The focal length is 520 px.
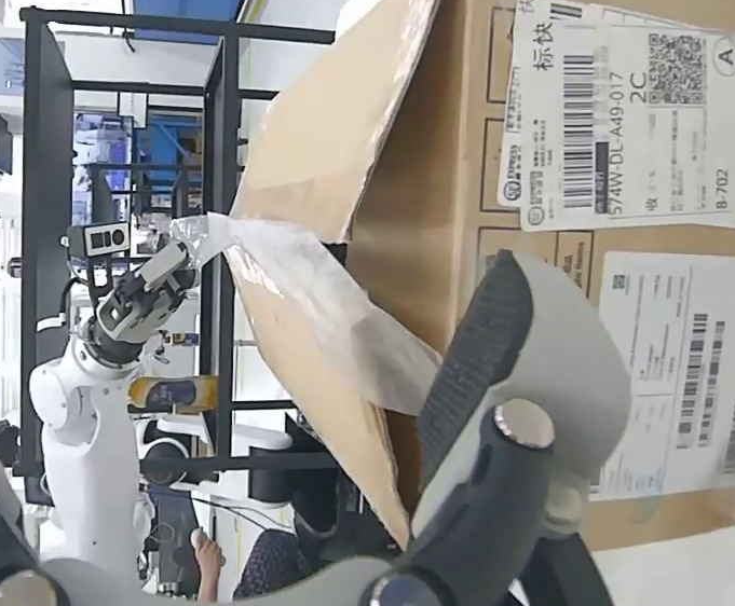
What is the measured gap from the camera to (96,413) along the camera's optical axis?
0.526 meters

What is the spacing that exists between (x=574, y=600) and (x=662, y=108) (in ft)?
0.647

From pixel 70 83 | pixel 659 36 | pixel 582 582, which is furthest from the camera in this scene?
pixel 70 83

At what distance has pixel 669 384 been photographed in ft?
0.801

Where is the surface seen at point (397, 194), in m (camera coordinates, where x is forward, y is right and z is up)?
(0.237, 0.013, 0.045)

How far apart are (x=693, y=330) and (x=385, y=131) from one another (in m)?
0.153

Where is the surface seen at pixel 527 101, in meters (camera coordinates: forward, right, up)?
(0.196, 0.058, 0.071)

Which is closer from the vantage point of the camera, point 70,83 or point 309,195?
point 309,195

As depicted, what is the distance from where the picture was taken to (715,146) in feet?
0.758

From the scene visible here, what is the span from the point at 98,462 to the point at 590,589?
571 millimetres

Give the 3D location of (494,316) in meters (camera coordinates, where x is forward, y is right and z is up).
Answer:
(0.100, 0.022, -0.003)

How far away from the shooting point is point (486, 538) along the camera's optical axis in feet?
0.241

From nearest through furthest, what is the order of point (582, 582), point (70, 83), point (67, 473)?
1. point (582, 582)
2. point (67, 473)
3. point (70, 83)

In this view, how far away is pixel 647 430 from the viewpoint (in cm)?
24.4

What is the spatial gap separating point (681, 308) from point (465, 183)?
0.360 ft

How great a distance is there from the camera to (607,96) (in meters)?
0.208

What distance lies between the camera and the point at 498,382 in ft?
0.290

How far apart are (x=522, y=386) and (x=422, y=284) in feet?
0.439

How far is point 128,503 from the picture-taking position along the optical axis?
573 millimetres

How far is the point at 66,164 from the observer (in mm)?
906

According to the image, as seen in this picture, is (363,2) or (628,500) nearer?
(628,500)

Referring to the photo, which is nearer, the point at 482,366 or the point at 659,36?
the point at 482,366

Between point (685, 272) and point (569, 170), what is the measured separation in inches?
2.72
